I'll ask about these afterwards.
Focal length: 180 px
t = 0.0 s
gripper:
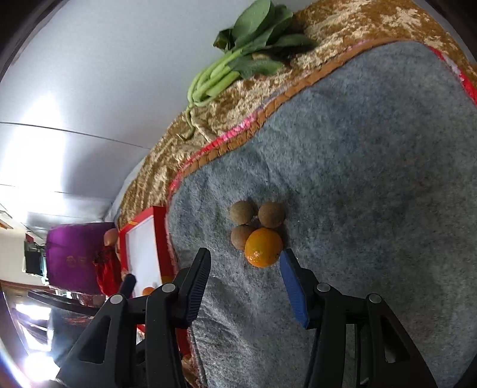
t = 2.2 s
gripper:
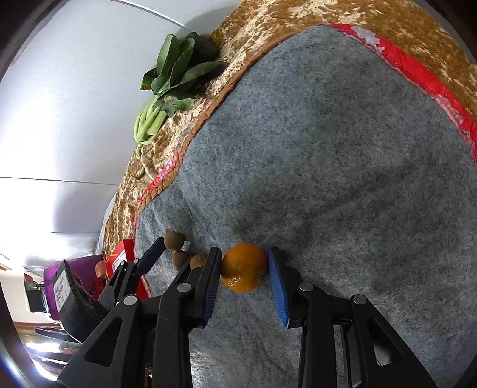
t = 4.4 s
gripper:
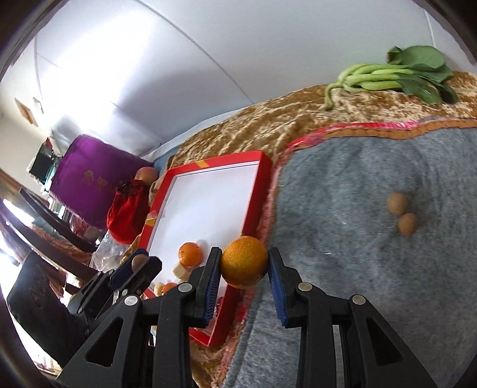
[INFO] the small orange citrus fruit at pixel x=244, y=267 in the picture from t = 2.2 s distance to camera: 0.100 meters.
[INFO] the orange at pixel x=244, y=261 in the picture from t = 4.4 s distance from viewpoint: 0.098 meters.
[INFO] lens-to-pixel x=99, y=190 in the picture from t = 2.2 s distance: 0.370 meters.
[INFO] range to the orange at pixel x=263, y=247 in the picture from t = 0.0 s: 0.142 meters.
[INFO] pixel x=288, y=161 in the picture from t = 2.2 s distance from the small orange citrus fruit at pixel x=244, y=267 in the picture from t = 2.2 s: 0.069 meters.
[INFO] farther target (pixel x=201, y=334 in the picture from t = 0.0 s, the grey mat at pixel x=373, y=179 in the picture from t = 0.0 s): Pixel x=201, y=334 in the picture from t = 0.0 s.
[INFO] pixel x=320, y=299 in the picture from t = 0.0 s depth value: 0.068 meters.
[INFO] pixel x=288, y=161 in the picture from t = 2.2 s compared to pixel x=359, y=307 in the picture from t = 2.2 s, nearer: Pixel x=359, y=307 in the picture from t = 2.2 s.
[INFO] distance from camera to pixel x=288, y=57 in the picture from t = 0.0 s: 0.156 meters.
